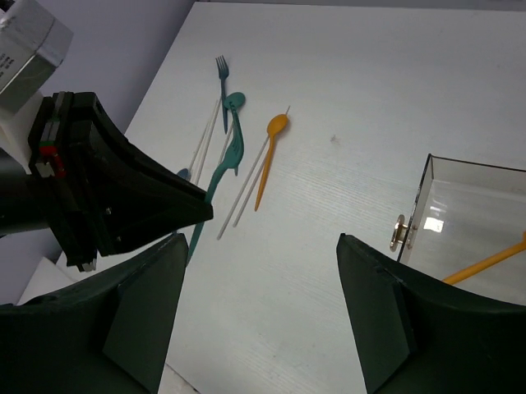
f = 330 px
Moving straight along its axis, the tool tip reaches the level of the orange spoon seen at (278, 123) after 15 inches.
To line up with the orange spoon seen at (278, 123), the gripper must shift right.
